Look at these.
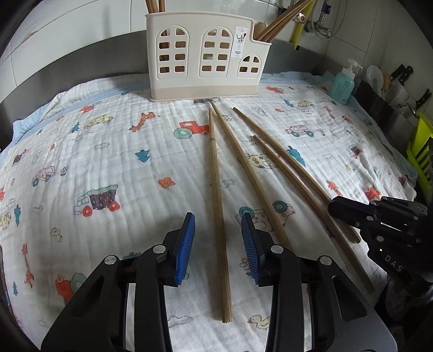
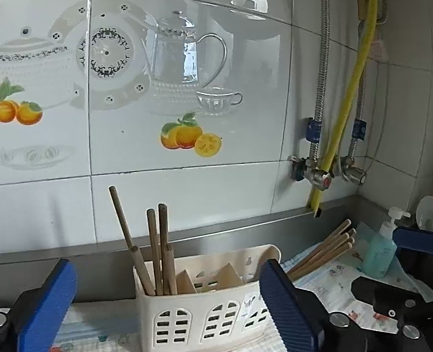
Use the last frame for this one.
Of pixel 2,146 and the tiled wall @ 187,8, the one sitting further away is the tiled wall @ 187,8.
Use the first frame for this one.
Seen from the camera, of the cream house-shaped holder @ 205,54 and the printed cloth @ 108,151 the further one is the cream house-shaped holder.
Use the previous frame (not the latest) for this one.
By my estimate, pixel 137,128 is 0.186 m from the camera.
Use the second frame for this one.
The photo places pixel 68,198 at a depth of 0.341 m.
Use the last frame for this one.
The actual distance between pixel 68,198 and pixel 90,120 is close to 0.112 m.
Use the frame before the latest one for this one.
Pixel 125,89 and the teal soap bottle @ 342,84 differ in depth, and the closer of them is pixel 125,89.
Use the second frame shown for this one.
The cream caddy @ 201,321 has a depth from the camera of 0.301 m.
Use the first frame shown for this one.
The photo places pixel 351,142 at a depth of 0.243 m.
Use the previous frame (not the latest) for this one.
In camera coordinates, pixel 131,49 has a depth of 0.225 m.
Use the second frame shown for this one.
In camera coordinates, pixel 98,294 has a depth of 0.381 m.
